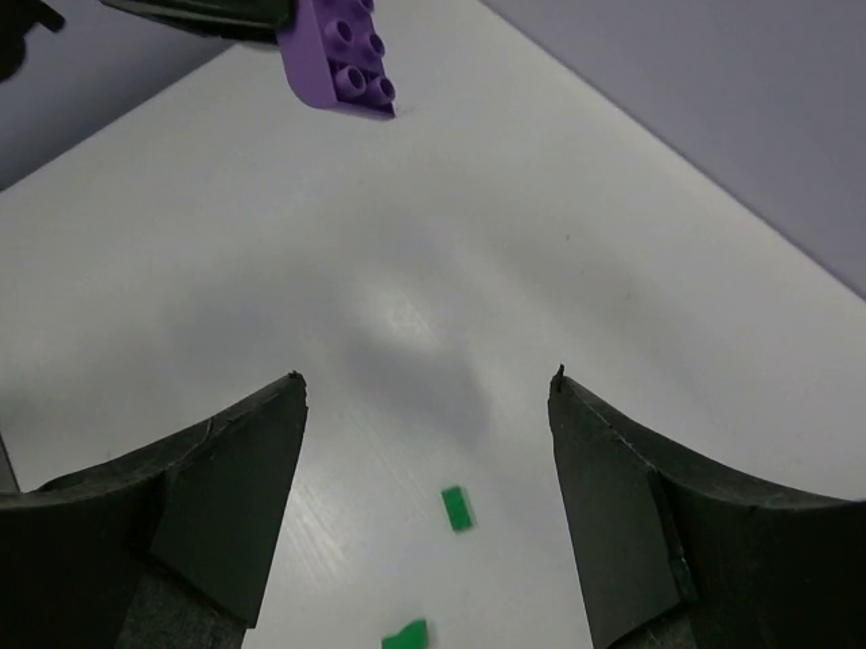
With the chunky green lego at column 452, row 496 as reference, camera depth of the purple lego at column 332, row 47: closer.
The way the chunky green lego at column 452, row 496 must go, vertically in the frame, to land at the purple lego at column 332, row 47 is up.
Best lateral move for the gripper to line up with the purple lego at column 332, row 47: left.
